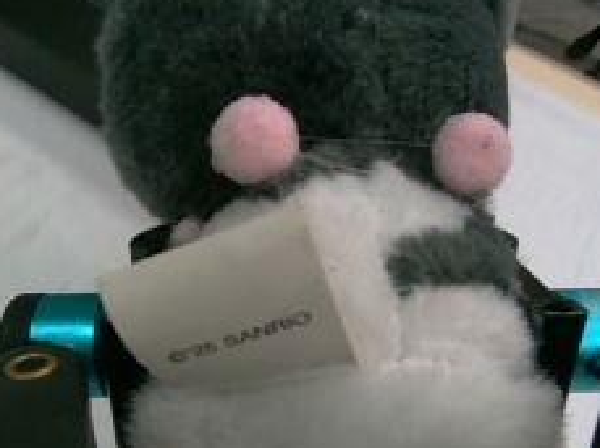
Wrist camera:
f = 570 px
Give me the depth of the paper tag near 221,307. About 74 mm
How wide do my fingers need to spread to hold the paper tag near 221,307? About 21 mm
Work out how far the plush toy near 307,93 is from the camera's viewpoint. About 85 mm
What's the length of the vector from the paper tag near 221,307 to the plush toy near 307,93? About 36 mm
